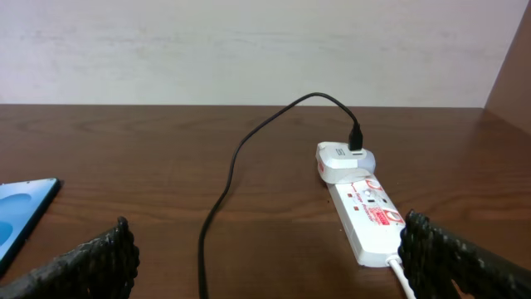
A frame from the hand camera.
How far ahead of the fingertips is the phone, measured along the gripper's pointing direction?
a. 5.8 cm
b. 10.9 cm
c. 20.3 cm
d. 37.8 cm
c
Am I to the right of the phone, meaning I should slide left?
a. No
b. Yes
b
